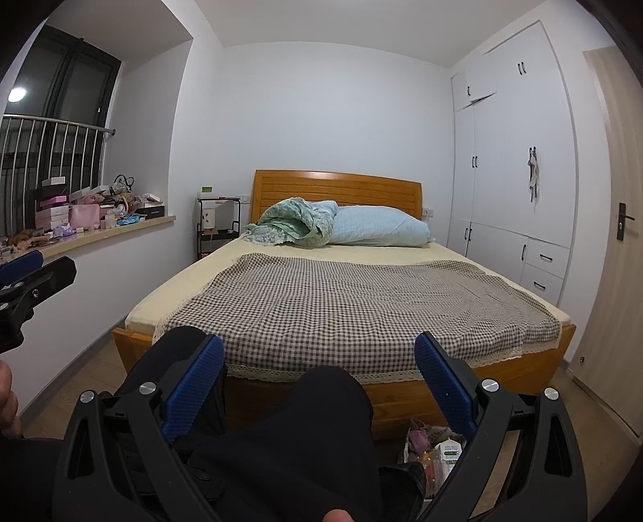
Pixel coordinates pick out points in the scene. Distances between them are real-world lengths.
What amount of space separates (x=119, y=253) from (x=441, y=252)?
226.4 cm

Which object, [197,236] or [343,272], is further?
[197,236]

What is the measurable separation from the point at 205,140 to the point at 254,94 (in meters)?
0.712

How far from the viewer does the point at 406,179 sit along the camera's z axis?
240.5 centimetres

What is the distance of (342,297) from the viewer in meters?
0.786

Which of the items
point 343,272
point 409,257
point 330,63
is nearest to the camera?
point 343,272

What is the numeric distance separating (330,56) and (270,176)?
161.7cm

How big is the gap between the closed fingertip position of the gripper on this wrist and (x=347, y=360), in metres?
0.439

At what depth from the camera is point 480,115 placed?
1.718 metres

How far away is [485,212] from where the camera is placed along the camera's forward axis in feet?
6.174

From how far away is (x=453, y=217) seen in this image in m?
2.478

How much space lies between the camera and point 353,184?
2.324 meters

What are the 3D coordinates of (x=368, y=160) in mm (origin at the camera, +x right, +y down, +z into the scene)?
(527, -1110, 2339)

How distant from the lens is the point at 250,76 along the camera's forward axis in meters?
2.010

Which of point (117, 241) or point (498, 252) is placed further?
point (498, 252)

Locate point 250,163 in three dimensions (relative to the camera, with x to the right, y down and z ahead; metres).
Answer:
(-0.679, -1.056, 2.266)

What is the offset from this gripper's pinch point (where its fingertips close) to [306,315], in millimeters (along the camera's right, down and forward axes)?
(-30, 90, 522)

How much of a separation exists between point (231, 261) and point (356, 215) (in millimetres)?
1070

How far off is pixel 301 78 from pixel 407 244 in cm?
205.2

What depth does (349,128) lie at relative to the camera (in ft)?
7.363

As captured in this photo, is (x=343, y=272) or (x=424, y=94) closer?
(x=343, y=272)

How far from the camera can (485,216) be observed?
1.897m

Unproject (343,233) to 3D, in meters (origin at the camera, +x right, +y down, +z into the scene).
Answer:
(0.188, -0.248, 1.756)

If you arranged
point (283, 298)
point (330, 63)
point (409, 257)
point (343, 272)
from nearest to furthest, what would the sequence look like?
point (283, 298)
point (343, 272)
point (409, 257)
point (330, 63)

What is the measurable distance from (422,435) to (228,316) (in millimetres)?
680

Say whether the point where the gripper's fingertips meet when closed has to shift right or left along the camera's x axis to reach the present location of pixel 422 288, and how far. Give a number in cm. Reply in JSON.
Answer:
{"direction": "right", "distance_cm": 42.2}

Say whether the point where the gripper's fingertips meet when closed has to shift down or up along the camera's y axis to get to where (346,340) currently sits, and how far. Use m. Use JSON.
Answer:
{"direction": "down", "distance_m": 0.129}
